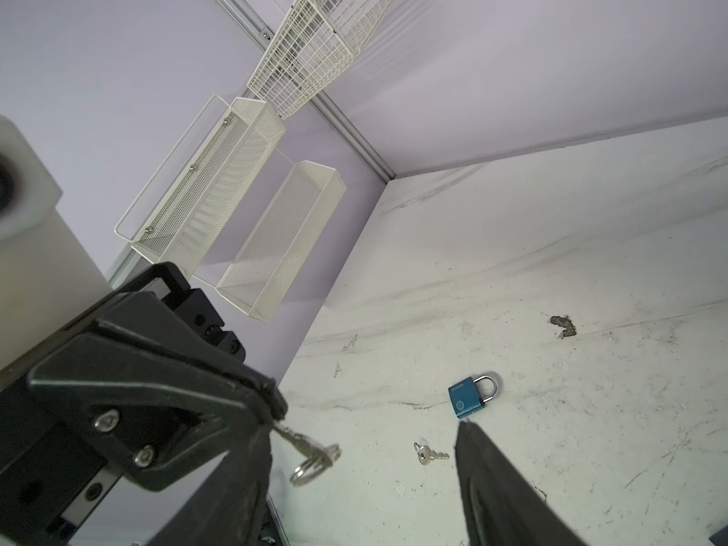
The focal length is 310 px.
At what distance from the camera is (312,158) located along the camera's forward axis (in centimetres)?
75.9

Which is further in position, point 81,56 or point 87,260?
point 81,56

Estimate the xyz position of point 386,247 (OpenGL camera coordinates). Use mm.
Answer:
(50, 54, -695)

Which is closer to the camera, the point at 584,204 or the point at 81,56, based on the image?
the point at 584,204

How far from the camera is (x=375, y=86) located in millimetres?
631

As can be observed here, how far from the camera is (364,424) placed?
1.619 feet

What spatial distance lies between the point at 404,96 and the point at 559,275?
1.434 feet

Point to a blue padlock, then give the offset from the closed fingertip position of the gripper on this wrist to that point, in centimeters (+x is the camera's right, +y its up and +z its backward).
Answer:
[472,395], offset (13.5, -9.3, -28.7)

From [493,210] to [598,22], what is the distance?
0.25 m

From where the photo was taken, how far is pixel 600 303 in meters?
0.35

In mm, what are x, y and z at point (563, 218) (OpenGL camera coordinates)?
(276, 72, -427)

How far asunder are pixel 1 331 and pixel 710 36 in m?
0.59

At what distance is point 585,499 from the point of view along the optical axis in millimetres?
282

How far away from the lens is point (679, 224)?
1.082 ft

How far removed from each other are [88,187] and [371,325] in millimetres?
562

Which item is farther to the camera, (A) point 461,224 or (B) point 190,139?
(B) point 190,139

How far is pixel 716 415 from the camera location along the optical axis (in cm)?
25.3

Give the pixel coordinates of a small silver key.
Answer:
(305,446)

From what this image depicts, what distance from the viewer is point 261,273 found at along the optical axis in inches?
26.63
